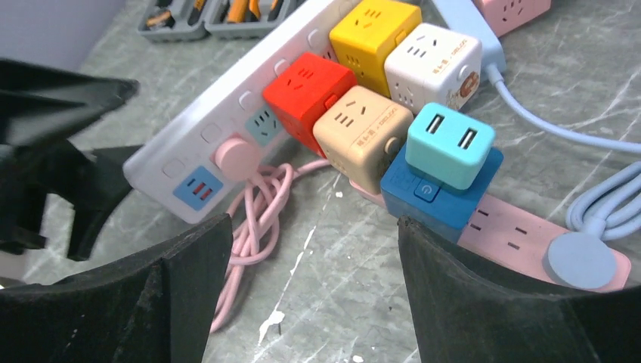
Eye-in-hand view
To avoid crossing, the arm entering from the image's left edge should take which object, the blue cube socket at (450, 139) or the pink socket at (234, 158)? Answer in JSON. Answer: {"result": "the pink socket"}
Would the blue cube socket at (450, 139) mostly fit inside a crop of the image's right half? Answer in JSON. Answer: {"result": "yes"}
